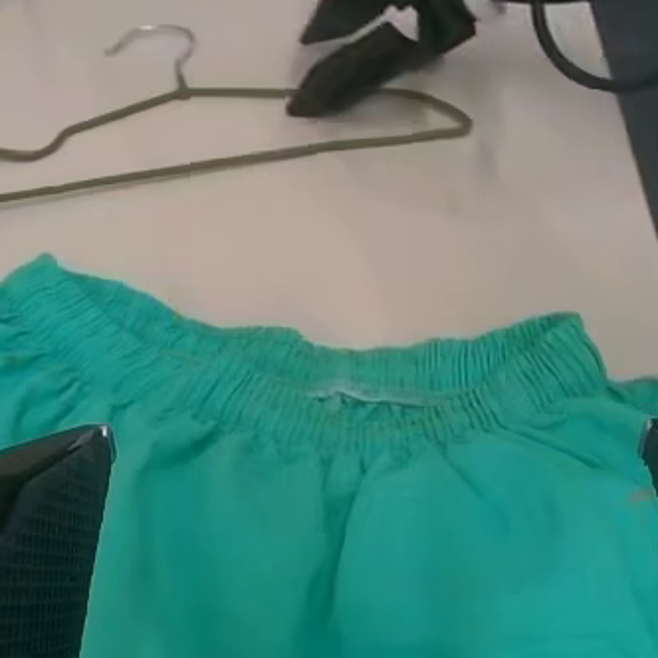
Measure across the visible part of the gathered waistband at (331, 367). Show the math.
True size: about 18.5 cm
Edges: (41, 337), (587, 395)
Size in the image = sqrt((587 - 41)^2 + (395 - 337)^2) = 549 px
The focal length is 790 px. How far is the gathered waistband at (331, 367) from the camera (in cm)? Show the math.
Distance from the camera = focal length * true size / size in the image = 790 * 18.5 / 549 = 26.6 cm
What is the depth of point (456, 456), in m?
0.23
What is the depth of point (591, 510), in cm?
21.4
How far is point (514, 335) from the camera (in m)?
0.26
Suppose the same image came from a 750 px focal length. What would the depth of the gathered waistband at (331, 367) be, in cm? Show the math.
Distance from the camera = focal length * true size / size in the image = 750 * 18.5 / 549 = 25.3 cm
